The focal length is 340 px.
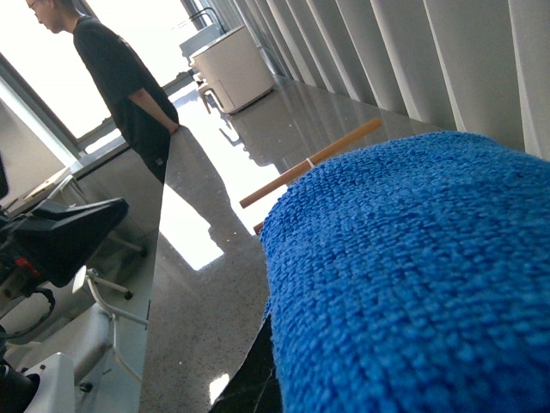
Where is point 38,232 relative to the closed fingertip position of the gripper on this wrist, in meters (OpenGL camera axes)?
(-0.185, 0.006, -0.152)

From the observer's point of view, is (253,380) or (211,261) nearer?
(253,380)

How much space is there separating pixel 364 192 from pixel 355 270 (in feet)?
0.076

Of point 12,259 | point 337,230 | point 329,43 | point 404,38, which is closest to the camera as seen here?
point 337,230

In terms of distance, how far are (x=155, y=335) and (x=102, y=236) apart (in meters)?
0.367

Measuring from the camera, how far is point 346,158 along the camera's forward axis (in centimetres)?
9.7

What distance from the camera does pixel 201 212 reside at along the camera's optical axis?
0.879m

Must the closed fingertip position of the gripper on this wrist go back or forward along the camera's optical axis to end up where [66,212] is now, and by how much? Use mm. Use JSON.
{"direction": "forward", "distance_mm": 170}

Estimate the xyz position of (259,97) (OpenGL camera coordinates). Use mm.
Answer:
(-65, 477, -1443)

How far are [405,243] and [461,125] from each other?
2.066 feet

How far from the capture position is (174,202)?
102.3 centimetres

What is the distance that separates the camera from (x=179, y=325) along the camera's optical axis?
56.8 cm

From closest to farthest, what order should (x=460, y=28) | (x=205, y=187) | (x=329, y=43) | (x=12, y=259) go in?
(x=12, y=259) → (x=460, y=28) → (x=329, y=43) → (x=205, y=187)

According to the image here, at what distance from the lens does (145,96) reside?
1.533 meters

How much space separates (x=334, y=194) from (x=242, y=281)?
51.4 centimetres

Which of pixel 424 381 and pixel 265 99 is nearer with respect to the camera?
pixel 424 381

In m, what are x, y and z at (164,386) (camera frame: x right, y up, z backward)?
(-0.156, -0.248, -0.479)

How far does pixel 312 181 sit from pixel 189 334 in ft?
1.686

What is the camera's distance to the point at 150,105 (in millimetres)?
1559

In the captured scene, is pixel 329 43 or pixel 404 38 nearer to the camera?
pixel 404 38

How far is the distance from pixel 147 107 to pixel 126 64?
7.57 inches

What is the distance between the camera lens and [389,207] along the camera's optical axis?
0.071m

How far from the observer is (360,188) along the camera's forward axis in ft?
0.270

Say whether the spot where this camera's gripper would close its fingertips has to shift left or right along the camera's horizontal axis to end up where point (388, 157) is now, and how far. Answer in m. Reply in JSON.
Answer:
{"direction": "right", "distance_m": 0.023}

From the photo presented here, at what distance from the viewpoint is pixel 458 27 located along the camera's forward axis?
47.2cm

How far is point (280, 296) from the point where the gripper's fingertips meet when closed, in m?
0.032

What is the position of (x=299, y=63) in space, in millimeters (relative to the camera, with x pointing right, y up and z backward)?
(84, 512, -1185)
